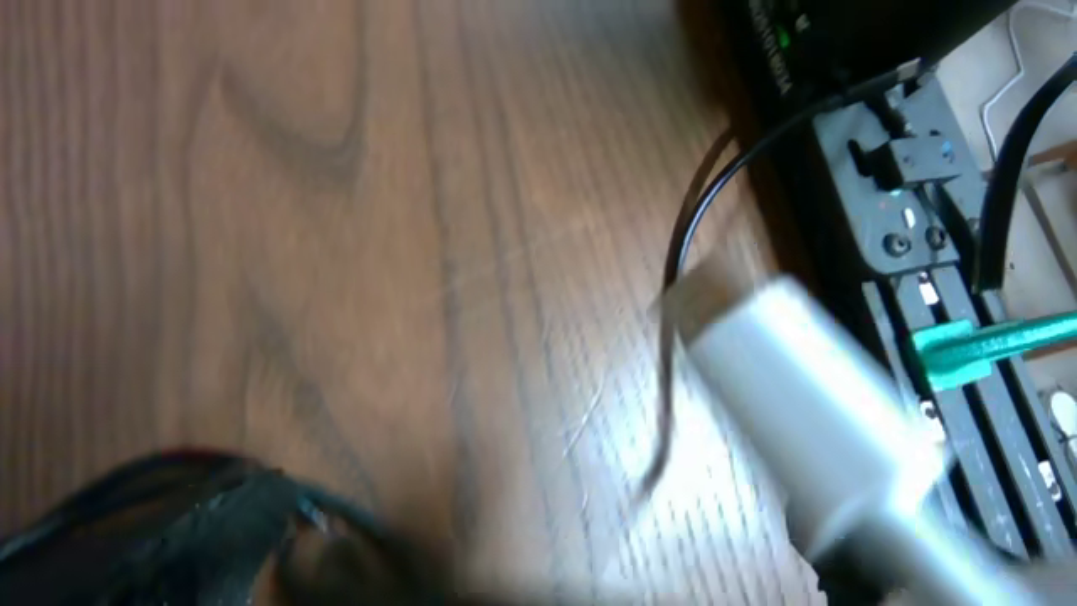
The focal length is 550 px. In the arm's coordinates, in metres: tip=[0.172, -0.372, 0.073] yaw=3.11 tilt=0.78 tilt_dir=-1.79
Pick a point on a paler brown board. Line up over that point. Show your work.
Paler brown board: pixel (342, 192)
Going straight down, the gripper lands at: (489, 486)
Offset right in the picture: about -0.054 m
Offset up in the picture: about 0.095 m
Picture right, in the arm's axes = (cos(yaw), sin(yaw)) = (cos(3.11), sin(3.11)) = (-1.000, 0.032)
Picture up, in the arm's axes = (-sin(yaw), cos(yaw)) = (-0.032, -1.000)
Move = offset right * picture right + offset up * picture up = -0.054 * (-1.000, 0.032) + 0.095 * (-0.032, -1.000) = (0.051, -0.097) m
New position = tip + move = (0.172, -0.372) + (0.051, -0.097) = (0.223, -0.469) m
Distance to move = sqrt(0.051^2 + (-0.097)^2) = 0.110 m
Lined up already (within 0.02 m)? 0.110 >= 0.02, so no
